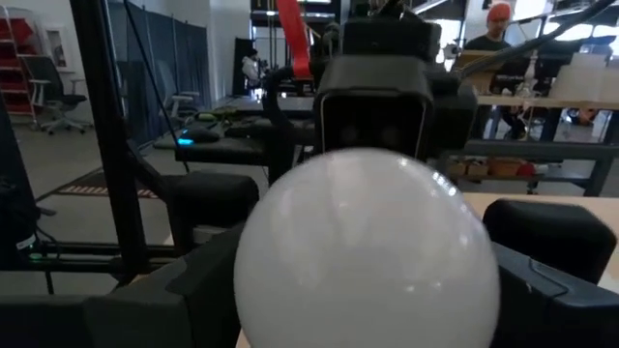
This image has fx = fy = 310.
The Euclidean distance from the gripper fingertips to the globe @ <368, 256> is 5 cm.
